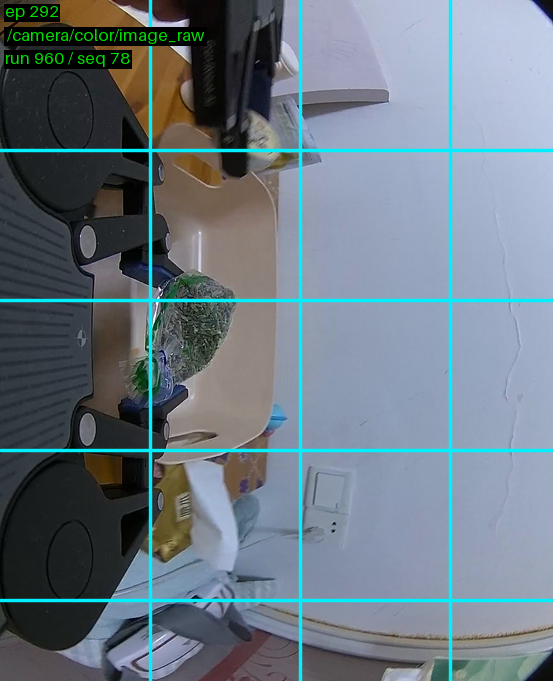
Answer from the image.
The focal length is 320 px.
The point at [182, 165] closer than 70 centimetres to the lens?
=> Yes.
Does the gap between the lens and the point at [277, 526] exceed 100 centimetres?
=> No.
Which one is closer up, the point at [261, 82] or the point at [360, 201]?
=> The point at [261, 82].
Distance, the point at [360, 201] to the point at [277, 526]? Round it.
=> 68 centimetres.
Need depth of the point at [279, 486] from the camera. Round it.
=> 59 centimetres.
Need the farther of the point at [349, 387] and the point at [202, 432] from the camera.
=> The point at [349, 387].
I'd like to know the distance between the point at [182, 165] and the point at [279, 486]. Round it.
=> 60 centimetres.
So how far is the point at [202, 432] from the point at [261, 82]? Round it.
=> 34 centimetres.
